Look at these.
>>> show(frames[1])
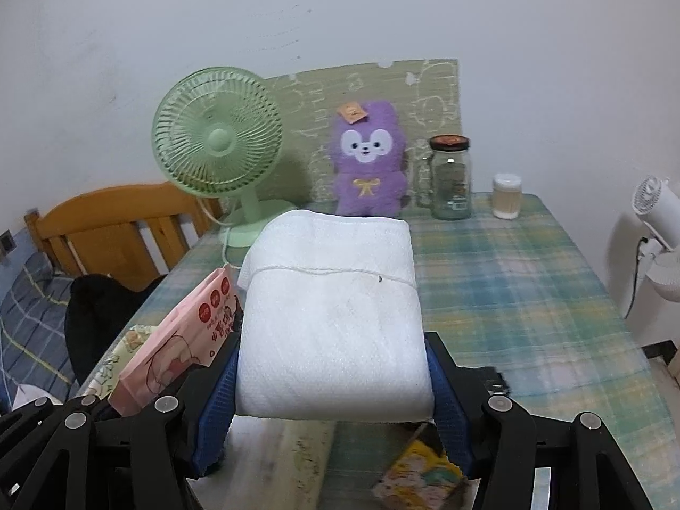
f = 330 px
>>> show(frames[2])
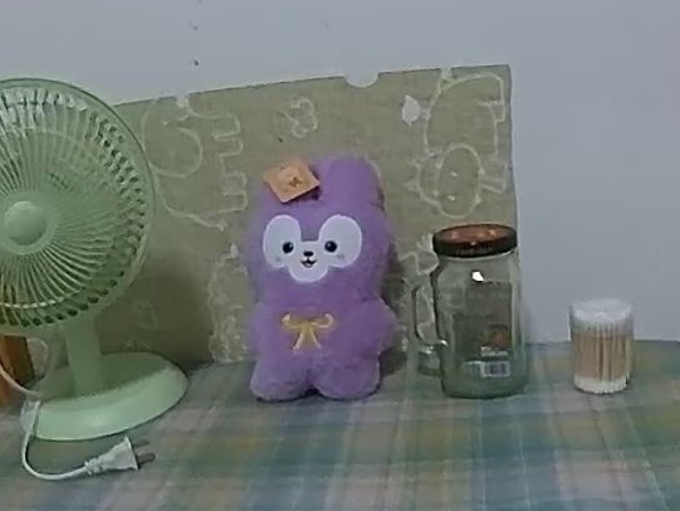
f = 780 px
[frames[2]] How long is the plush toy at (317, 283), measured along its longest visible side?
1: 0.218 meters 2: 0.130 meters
1

